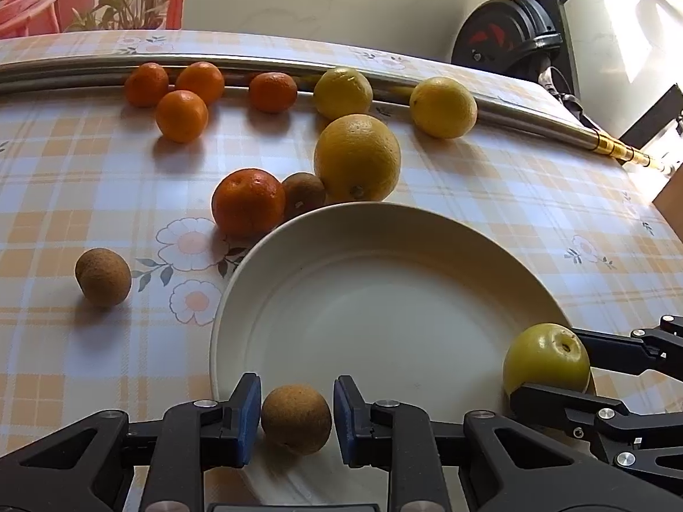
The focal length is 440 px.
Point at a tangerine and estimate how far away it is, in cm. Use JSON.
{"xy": [248, 203], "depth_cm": 21.7}
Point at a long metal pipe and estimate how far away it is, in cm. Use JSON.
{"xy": [13, 79], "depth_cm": 27.7}
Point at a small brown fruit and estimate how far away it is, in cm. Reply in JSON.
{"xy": [297, 421], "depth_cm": 13.8}
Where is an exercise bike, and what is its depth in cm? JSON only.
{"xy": [523, 35], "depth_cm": 97.5}
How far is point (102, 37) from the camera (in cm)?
38.5
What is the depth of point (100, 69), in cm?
29.6
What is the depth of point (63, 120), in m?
0.277
